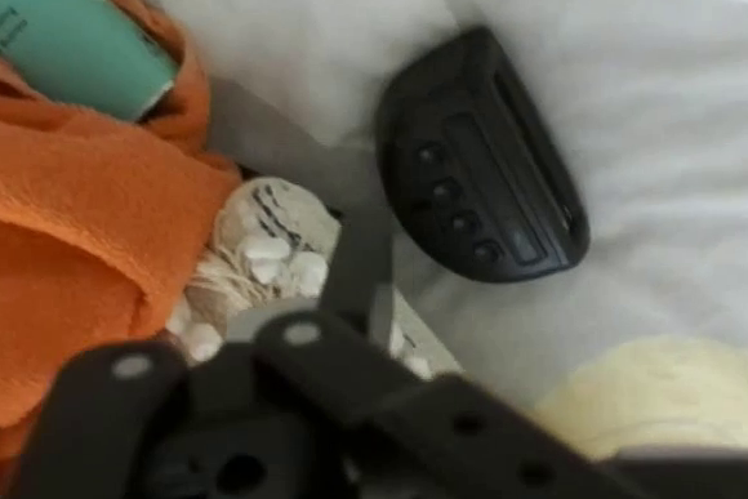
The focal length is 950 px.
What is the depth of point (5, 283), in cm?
28.5
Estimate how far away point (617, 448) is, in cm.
43.8
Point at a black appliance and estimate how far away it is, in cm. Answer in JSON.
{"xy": [481, 168], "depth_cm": 35.0}
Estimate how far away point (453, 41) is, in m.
0.358
